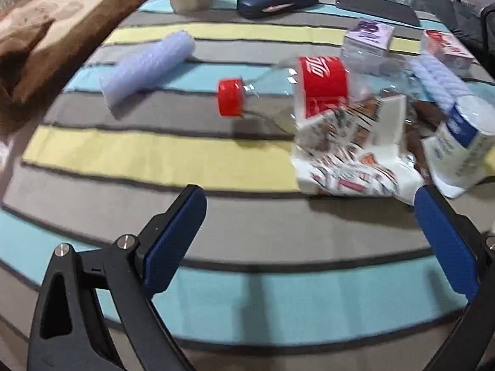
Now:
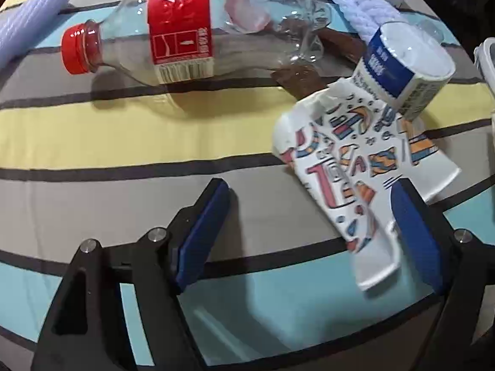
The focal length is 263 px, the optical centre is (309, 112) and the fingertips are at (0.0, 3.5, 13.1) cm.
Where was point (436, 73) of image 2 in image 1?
[493, 130]
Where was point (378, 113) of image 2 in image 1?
[454, 161]
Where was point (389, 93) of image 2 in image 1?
[462, 146]
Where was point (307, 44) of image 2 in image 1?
[406, 111]
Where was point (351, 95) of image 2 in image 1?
[437, 149]
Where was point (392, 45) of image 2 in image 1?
[465, 112]
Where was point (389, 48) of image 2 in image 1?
[462, 114]
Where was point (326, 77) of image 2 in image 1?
[419, 135]
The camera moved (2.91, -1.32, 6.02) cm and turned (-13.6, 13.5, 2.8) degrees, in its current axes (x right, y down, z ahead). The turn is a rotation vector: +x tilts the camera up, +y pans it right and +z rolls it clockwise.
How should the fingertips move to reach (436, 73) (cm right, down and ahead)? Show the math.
In image 1: (493, 130)
Lens distortion: too large to triangulate
Estimated depth ≈ 11.9 cm
Right of the camera ≈ 6.4 cm
Down from the camera ≈ -2.0 cm
From the fingertips = (right, down, depth) − fingertips = (6.4, -2.0, 11.9) − (0.0, 3.5, 13.1) = (6.4, -5.5, -1.2) cm
Between the fingers? no
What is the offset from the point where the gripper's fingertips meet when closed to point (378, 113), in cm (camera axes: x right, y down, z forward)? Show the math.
In image 1: (454, 161)
Lens distortion: too large to triangulate
Estimated depth ≈ 12.8 cm
Right of the camera ≈ 3.5 cm
Down from the camera ≈ 0.1 cm
From the fingertips = (right, down, depth) − fingertips = (3.5, 0.1, 12.8) − (0.0, 3.5, 13.1) = (3.5, -3.4, -0.3) cm
Between the fingers? no
